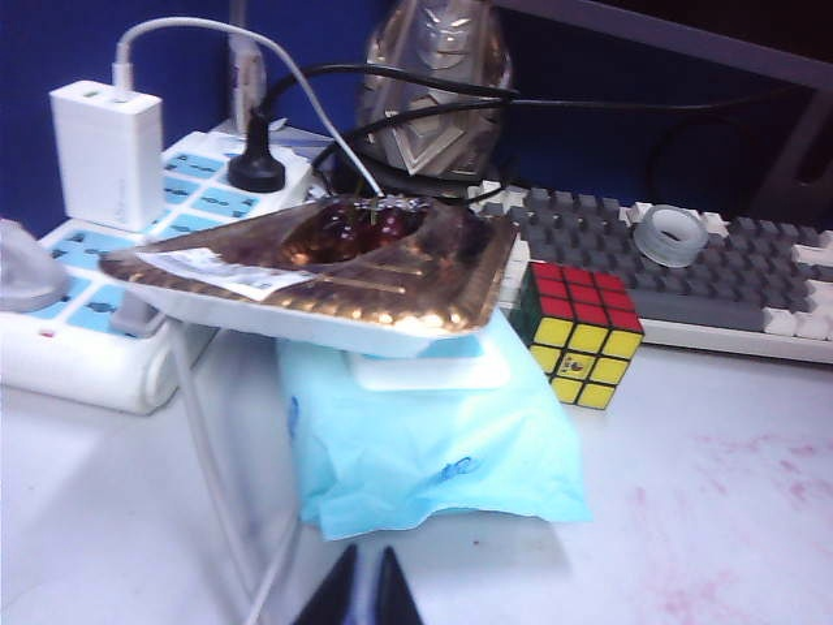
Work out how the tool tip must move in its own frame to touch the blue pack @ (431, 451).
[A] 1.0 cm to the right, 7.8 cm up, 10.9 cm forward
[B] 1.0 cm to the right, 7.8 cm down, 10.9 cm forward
[B]
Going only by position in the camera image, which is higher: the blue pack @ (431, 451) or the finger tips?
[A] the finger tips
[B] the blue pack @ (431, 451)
[B]
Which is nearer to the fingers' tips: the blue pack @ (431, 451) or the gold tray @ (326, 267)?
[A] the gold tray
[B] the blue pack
[B]
